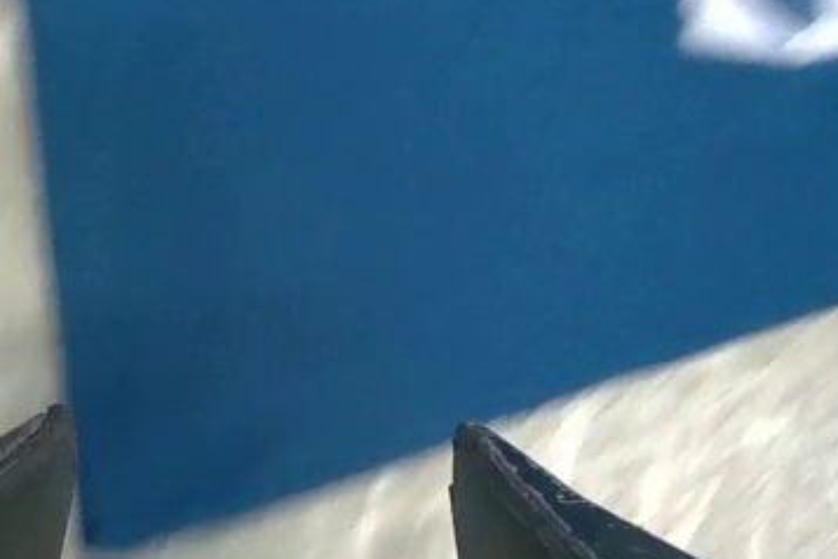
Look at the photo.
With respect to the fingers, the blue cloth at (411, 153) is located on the right.
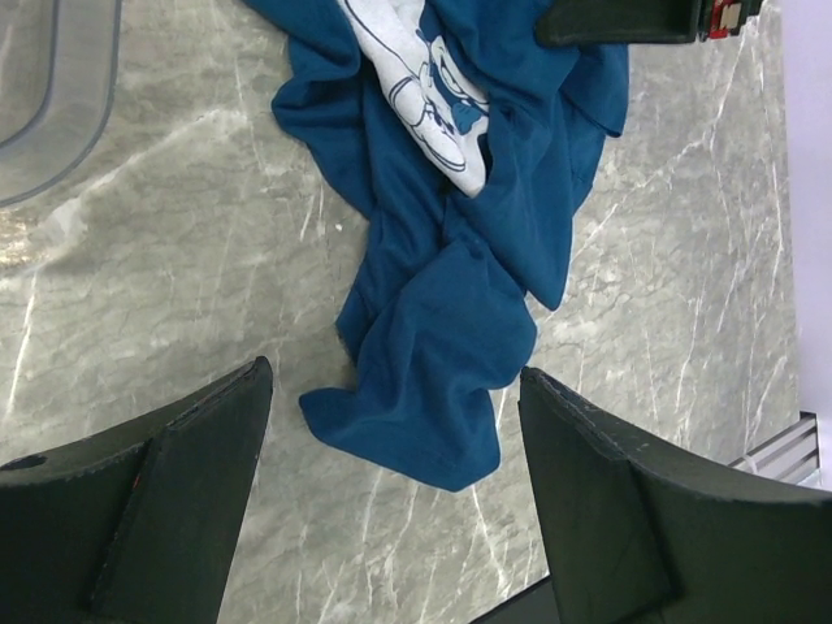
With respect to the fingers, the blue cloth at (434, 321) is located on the right.
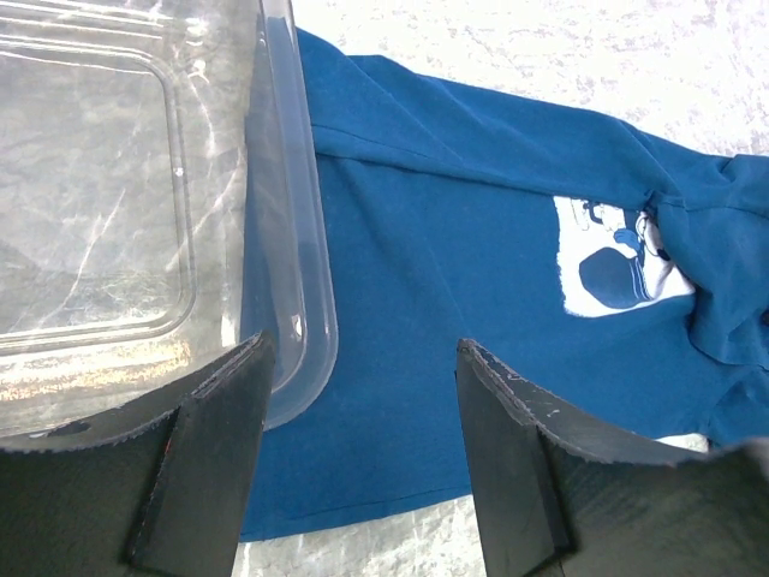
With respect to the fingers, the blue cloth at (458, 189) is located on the right.
